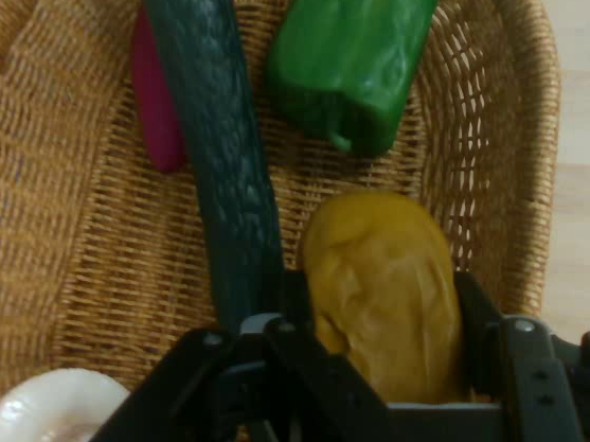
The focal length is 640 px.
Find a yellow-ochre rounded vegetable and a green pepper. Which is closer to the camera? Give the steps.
Yellow-ochre rounded vegetable: pixel (414, 334), depth ≈ 15.5 cm
Green pepper: pixel (346, 50), depth ≈ 27.2 cm
Depths: 15.5 < 27.2
Closer: yellow-ochre rounded vegetable
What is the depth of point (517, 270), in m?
0.239
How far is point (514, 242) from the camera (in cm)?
24.6
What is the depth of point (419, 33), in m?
0.277
